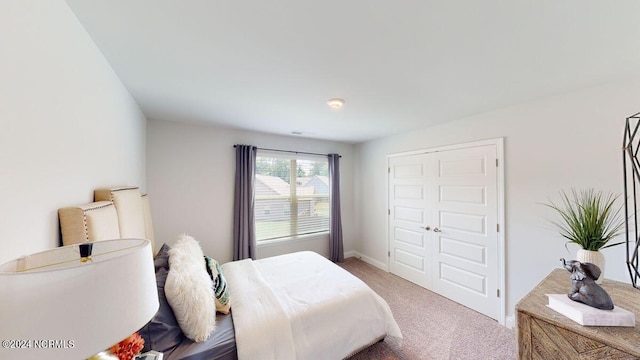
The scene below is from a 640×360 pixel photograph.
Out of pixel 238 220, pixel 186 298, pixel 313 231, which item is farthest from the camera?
pixel 313 231

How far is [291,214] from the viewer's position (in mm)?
4020

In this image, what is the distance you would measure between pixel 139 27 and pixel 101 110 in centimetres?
59

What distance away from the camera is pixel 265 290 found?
2004 mm

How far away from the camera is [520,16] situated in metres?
1.12

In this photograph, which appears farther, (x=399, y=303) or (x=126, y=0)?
(x=399, y=303)

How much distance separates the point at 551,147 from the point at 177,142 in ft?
13.9

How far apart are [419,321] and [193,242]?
2.55 metres

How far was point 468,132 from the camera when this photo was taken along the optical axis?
2770 mm

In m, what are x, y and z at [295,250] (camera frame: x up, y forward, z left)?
(-1.24, 3.99, 0.43)

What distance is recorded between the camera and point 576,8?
1072mm

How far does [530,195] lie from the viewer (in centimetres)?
229

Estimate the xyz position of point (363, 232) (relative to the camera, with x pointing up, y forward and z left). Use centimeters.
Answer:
(-103, 446, -86)

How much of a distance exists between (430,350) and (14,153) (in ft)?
9.57

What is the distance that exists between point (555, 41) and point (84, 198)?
9.16ft

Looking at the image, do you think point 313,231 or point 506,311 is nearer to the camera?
point 506,311

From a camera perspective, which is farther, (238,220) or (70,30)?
(238,220)

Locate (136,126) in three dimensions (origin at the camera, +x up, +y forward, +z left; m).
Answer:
(0.55, 2.33, 1.89)

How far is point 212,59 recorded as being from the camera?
1.51m

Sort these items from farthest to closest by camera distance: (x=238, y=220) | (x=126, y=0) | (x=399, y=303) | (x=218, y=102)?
(x=238, y=220)
(x=399, y=303)
(x=218, y=102)
(x=126, y=0)

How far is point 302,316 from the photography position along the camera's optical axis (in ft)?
5.60

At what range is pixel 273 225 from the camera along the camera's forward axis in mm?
3846

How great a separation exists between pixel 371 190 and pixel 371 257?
125 centimetres
